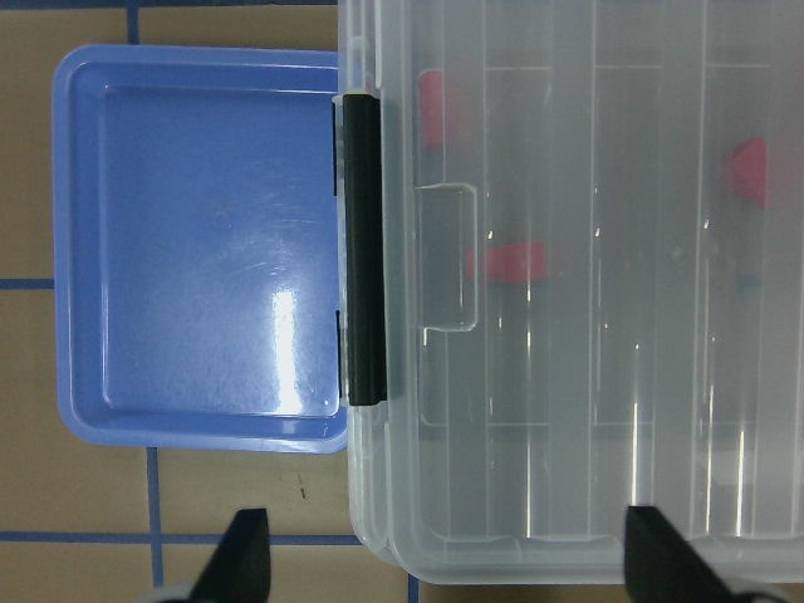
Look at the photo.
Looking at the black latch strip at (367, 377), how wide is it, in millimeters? 20 mm
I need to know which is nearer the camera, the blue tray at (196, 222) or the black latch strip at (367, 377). the black latch strip
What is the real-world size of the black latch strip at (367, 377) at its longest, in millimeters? 175 mm
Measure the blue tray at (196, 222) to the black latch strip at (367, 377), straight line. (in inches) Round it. 10 in
